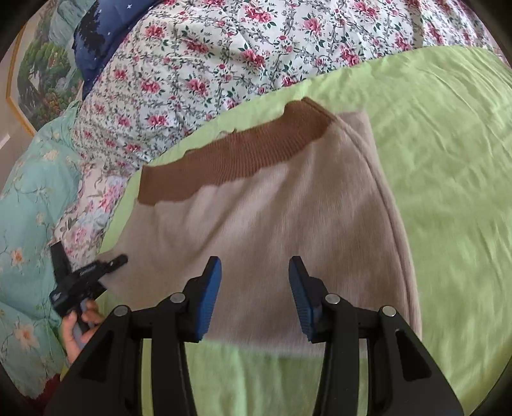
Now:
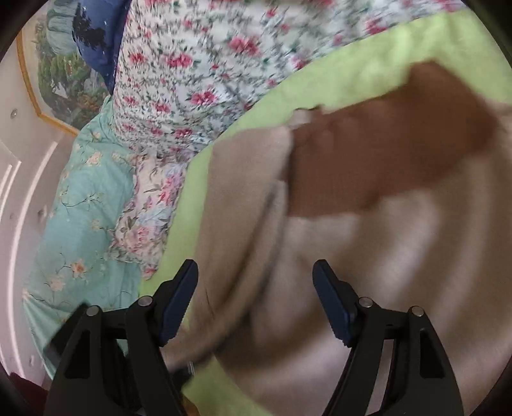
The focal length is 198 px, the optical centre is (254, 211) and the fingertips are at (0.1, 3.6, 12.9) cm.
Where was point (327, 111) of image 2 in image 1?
[238, 131]
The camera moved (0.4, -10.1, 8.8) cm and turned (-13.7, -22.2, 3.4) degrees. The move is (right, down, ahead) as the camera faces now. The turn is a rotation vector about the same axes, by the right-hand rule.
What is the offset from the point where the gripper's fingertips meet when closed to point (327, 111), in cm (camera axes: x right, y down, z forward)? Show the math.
In image 1: (238, 131)
Lens distortion: too large to triangulate
Depth ~ 16.7 cm
Right of the camera ~ 7.1 cm
Down from the camera ~ -9.8 cm
From the fingertips = (right, down, depth) - fingertips = (7.1, -9.8, 16.7) - (0.1, 3.6, 12.9) = (7.0, -13.4, 3.8) cm
Between the fingers? no
